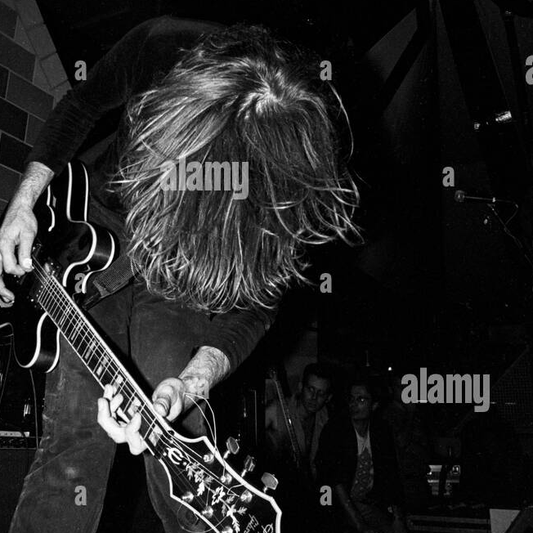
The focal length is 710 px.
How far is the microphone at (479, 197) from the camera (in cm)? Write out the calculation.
Edges: (453, 192), (511, 202)
Physical span across the view ≈ 19.5 cm
Apparent span = √((511 − 453)² + (202 − 192)²) = 59 px
Depth = focal length × physical span / apparent span = 710 × 19.5 / 59 = 234.7 cm
